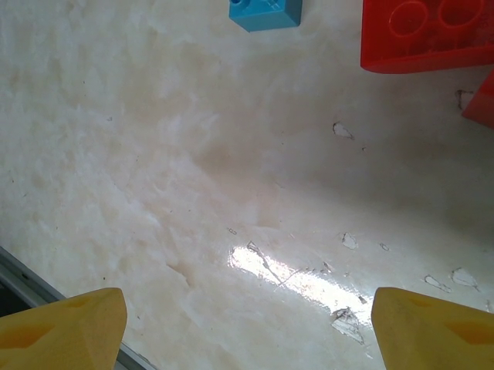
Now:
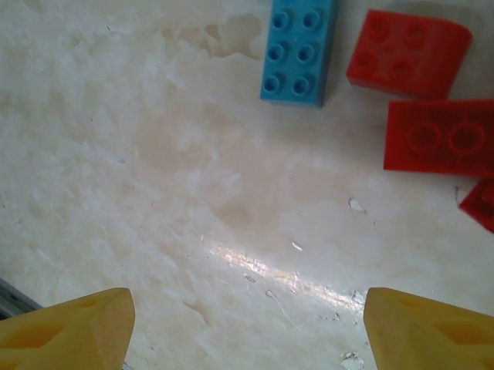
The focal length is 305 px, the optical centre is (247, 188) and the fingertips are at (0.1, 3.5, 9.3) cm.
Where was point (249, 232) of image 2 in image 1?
[229, 177]
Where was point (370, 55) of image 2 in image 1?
out of view
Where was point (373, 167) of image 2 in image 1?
[359, 82]
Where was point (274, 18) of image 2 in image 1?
out of view
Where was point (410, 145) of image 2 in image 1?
[391, 31]
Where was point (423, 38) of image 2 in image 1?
out of view
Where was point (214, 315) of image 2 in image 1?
[197, 276]
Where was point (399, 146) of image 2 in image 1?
[378, 36]
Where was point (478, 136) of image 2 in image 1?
[475, 8]
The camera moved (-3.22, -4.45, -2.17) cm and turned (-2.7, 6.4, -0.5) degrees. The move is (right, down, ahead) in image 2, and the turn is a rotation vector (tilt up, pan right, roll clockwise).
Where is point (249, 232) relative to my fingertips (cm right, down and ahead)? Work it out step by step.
Same point in image 1: (229, 177)
Lens distortion: small
Corrected for the turn = (229, 177) rotated by (2.7, -6.4, 0.5) degrees = (194, 162)
Shift in y = 162 - 232 = -70 px
Pixels from centre = 162 - 188 = -26 px
Depth = (focal length * move down - pixels from centre * move ahead) / shift = (305 * (-4.45) - (-26) * (-2.17)) / (-70) = (-1357.25 - 56.42) / (-70) = -1413.67 / (-70) = 20.2 cm
Right of the camera = (x - centre x) * depth / focal length = (249 - 247) * 20.2 / 305 = 0.1 cm
Down from the camera = (y - centre y) * depth / focal length = (232 - 188) * 20.2 / 305 = 2.9 cm
From the fingertips = (right, down, depth) - fingertips = (0.1, 2.9, 20.2) - (0.1, 3.5, 9.3) = (0.0, -0.6, 10.9) cm
Between the fingers? no
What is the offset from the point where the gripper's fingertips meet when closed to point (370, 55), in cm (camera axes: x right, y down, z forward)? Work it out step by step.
Same point in image 1: out of view, so can't triangulate
Estimated depth ≈ 14.3 cm
Right of the camera = (x - centre x) * depth / focal length = (370 - 247) * 14.3 / 305 = 5.8 cm
Down from the camera = (y - centre y) * depth / focal length = (55 - 188) * 14.3 / 305 = -6.2 cm
From the fingertips = (right, down, depth) - fingertips = (5.8, -6.2, 14.3) - (0.1, 3.5, 9.3) = (5.7, -9.7, 5.0) cm
Between the fingers? no
